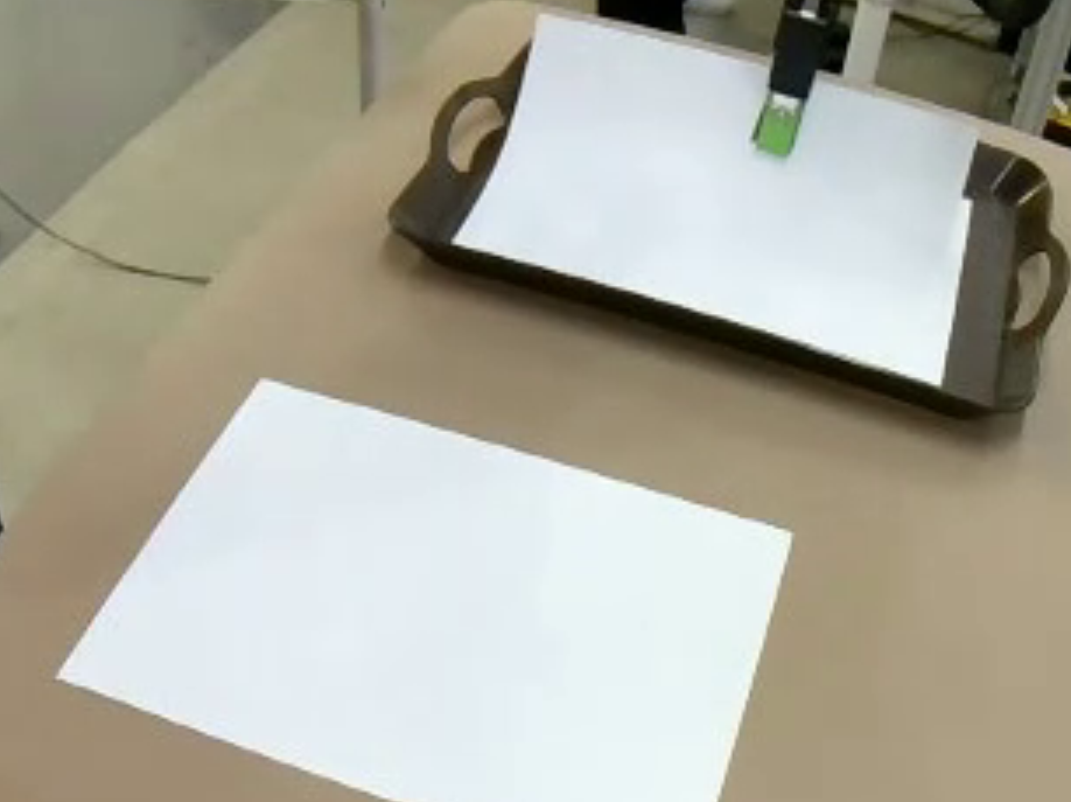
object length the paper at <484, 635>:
29 cm
